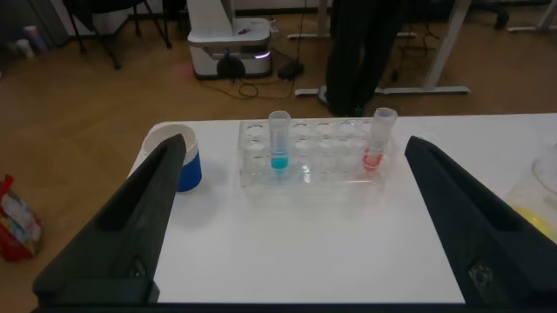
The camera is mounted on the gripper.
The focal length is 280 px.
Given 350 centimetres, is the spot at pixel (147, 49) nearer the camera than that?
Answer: yes
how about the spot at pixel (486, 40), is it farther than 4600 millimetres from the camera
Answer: no
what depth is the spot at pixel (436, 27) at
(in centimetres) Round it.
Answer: 273 centimetres
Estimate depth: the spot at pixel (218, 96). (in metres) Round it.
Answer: 1.92 metres
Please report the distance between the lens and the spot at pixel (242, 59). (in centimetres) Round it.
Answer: 198 centimetres
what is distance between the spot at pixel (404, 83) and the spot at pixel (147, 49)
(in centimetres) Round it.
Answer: 216 centimetres
